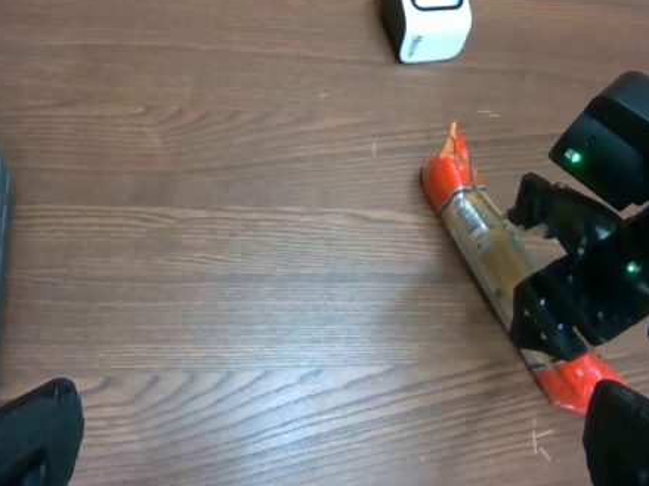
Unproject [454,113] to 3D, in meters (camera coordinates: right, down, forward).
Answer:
(0.160, -0.161, 0.589)

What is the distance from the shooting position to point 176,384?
1.349 feet

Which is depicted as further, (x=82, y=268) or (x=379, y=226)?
(x=379, y=226)

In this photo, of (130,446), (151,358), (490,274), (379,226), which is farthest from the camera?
(379,226)

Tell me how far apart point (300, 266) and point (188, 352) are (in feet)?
0.430

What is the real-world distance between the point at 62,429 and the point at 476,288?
45.9 centimetres

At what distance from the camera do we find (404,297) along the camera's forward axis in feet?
1.574

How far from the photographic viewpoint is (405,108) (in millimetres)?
578

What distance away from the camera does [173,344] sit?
42.4 centimetres

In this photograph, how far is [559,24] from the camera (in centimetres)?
69.4

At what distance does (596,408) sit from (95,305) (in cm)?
42.2

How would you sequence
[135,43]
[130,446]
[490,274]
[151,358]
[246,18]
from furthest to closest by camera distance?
[246,18], [135,43], [490,274], [151,358], [130,446]

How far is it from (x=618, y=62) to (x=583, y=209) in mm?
462

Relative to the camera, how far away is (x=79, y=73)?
20.24 inches

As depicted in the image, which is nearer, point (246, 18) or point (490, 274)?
point (490, 274)

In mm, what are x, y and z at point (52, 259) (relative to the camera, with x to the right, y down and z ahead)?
(-247, 15, 433)

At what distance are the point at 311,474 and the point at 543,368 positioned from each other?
233mm

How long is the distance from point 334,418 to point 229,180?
0.254 m

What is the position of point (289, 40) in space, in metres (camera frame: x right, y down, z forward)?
(-0.044, -0.250, 0.587)

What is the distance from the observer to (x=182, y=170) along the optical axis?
0.491 metres

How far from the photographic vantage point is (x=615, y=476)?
82 millimetres

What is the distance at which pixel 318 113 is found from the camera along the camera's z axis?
551mm
